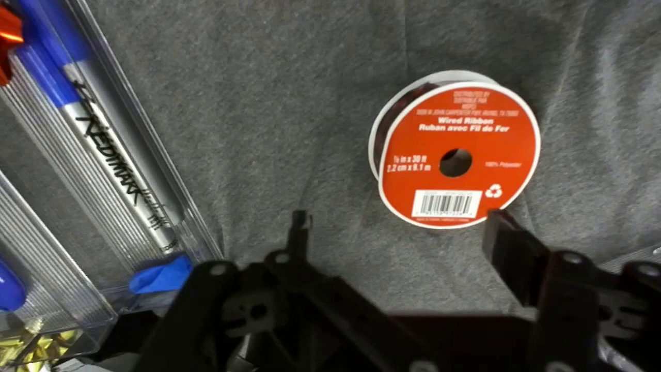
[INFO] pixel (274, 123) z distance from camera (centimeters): 24
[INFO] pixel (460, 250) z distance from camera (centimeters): 29
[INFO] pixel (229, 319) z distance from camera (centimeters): 11
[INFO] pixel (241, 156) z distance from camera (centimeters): 26
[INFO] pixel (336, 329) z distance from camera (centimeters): 8
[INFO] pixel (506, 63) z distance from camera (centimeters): 22
